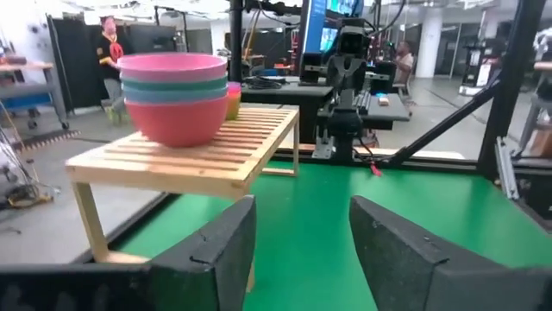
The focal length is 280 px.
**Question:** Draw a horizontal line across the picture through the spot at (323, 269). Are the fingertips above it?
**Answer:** Yes.

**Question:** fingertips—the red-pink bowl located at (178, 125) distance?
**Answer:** 30.0 cm away.

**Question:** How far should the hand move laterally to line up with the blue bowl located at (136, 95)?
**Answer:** Probably 18.8 cm to the left.

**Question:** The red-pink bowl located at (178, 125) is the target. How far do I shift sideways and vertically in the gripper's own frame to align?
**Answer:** The gripper should go 14.2 cm to the left and 3.0 cm down.

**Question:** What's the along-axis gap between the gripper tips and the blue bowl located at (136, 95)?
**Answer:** 25.6 cm more.

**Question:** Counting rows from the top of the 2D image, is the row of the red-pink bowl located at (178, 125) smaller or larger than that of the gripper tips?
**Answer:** The row number is smaller for the red-pink bowl located at (178, 125).

